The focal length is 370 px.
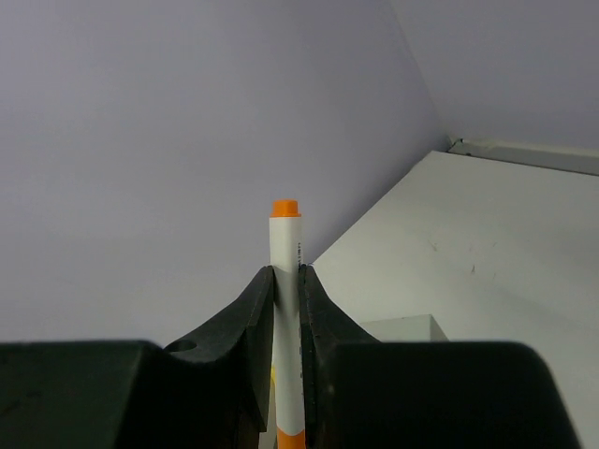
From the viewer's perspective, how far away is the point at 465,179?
419mm

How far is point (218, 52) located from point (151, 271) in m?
0.25

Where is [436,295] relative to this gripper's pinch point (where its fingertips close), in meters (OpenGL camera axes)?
(0.125, -0.041, -0.178)

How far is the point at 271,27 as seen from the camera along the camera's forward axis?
1.275 feet

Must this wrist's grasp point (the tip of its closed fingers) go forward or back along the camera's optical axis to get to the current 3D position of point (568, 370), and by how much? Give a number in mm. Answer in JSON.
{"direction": "forward", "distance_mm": 82}

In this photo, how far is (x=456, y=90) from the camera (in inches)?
18.07

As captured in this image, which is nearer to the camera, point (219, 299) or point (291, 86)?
point (291, 86)

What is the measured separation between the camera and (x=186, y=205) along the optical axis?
407 millimetres

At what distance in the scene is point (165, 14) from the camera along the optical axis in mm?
349

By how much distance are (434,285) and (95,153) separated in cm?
34.7

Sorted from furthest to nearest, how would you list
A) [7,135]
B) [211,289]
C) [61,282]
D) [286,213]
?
[211,289] > [61,282] > [7,135] > [286,213]

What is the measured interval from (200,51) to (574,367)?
405 mm

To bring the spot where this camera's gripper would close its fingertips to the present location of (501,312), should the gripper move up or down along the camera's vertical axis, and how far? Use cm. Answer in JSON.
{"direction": "down", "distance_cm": 4.7}

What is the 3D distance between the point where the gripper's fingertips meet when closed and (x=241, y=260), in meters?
0.31

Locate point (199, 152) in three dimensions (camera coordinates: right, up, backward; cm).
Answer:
(-10.9, 8.0, -39.7)

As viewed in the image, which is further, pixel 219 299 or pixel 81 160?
pixel 219 299

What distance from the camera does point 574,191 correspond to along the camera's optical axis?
0.33 meters

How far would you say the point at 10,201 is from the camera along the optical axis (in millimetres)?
344

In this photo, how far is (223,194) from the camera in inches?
16.52

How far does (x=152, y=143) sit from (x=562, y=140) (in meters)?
0.43

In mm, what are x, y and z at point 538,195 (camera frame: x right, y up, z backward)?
(223, 30, -345)

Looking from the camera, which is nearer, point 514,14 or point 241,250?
point 514,14

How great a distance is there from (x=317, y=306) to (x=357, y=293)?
0.29 meters

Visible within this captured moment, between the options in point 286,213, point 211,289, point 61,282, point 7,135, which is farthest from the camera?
point 211,289

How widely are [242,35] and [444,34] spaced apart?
0.740ft

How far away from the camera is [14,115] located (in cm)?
32.7

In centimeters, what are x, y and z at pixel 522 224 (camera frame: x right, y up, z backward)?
(20.0, 0.3, -33.2)
